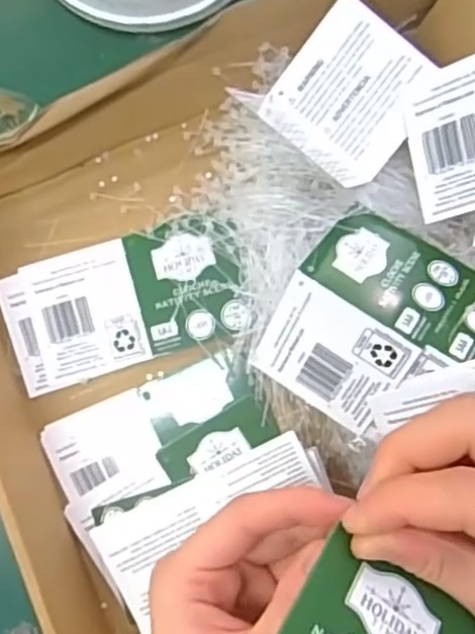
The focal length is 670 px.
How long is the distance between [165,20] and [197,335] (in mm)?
181

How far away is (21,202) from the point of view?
404mm

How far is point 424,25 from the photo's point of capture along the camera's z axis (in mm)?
361

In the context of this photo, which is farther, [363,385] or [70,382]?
[70,382]

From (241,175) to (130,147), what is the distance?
7.0 cm

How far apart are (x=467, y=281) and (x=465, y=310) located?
0.023m

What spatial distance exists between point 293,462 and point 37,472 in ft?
0.470

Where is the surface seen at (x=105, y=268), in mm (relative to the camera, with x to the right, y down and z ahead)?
(-74, -27, 392)

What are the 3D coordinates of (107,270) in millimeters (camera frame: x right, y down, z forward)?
(-73, -26, 392)

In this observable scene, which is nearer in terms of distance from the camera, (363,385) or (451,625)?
(451,625)

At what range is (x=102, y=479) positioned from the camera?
1.253ft

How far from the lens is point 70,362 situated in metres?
0.391

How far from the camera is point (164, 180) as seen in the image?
390mm

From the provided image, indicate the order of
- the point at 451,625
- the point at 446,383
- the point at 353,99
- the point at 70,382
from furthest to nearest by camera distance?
the point at 70,382 → the point at 353,99 → the point at 446,383 → the point at 451,625

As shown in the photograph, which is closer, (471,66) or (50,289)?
(471,66)

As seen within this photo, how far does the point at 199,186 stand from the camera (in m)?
0.384

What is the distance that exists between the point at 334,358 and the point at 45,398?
0.573 feet

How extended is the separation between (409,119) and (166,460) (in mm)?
223

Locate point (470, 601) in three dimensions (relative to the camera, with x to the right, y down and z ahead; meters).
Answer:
(0.078, 0.095, 0.214)

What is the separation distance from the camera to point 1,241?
1.330ft

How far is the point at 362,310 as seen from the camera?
31.3cm

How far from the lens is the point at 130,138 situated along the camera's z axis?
0.402m

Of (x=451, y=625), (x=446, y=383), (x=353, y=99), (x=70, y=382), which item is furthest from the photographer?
(x=70, y=382)
